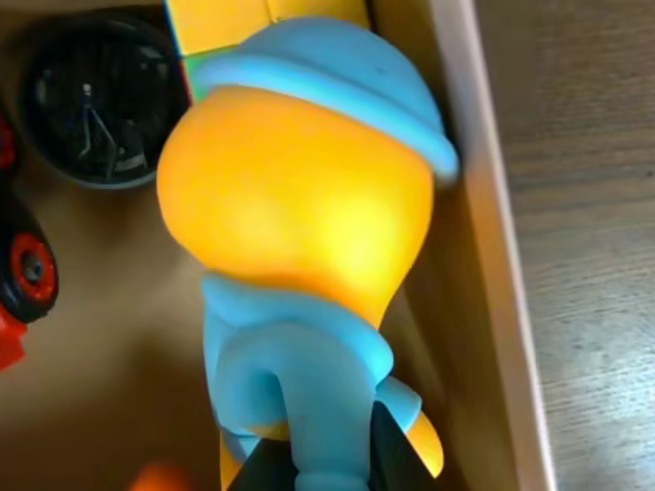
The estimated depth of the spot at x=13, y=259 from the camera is 0.15 metres.
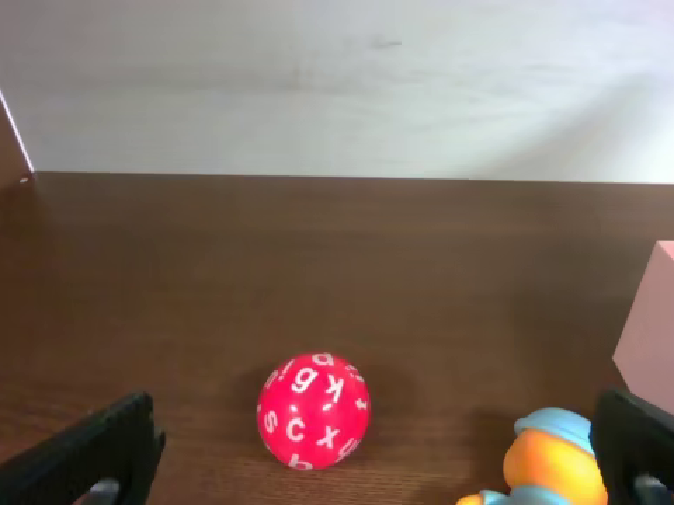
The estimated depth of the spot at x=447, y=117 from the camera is 0.56 metres.
